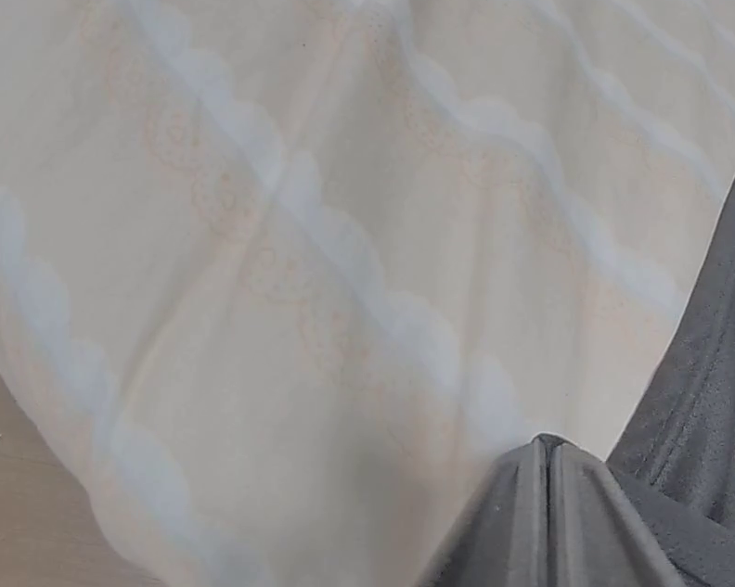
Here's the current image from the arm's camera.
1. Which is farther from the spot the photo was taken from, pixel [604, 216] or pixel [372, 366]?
pixel [604, 216]
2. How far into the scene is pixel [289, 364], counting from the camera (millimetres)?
125 mm
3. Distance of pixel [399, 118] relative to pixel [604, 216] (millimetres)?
82 mm
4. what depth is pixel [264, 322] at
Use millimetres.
128 mm
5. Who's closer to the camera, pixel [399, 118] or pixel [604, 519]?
pixel [604, 519]
